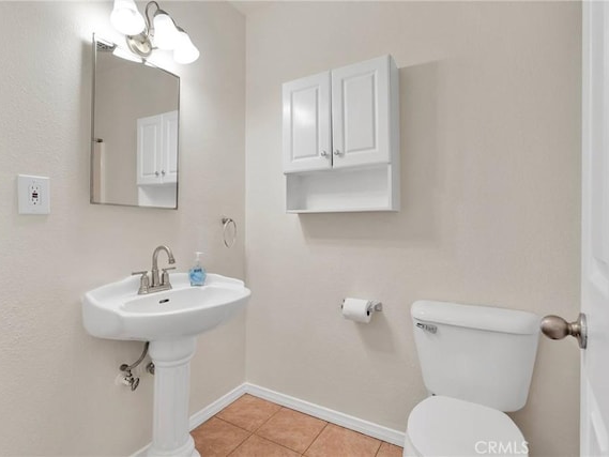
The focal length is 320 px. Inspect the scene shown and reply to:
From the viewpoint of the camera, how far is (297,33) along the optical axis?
1948mm

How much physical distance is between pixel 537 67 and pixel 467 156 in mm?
423

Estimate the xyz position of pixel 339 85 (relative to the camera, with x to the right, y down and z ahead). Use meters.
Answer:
(0.17, -0.71, 1.61)

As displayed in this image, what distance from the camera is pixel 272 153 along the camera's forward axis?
203 centimetres

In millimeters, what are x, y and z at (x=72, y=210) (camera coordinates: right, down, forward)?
(-913, -72, 1231)

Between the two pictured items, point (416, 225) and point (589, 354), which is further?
point (416, 225)

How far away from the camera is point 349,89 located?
5.23ft

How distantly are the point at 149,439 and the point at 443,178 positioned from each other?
1.91 m

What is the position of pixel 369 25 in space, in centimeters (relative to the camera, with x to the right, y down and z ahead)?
(35, -109, 174)

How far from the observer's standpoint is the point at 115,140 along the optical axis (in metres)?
1.39

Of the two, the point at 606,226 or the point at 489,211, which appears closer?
the point at 606,226

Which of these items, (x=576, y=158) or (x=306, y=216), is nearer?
(x=576, y=158)

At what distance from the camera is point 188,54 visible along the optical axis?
1.56 metres

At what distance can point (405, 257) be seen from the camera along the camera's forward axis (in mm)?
1637

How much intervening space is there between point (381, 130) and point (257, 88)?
990mm

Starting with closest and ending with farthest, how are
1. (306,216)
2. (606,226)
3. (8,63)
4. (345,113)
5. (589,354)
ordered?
(606,226) → (589,354) → (8,63) → (345,113) → (306,216)

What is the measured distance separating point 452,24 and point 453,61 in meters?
0.18

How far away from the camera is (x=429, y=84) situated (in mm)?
1582

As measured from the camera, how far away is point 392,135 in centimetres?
154

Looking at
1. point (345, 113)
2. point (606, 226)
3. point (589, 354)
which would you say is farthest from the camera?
point (345, 113)

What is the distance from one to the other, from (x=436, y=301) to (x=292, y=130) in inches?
44.6

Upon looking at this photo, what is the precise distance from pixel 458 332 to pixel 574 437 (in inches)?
23.5

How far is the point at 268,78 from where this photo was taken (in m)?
2.05
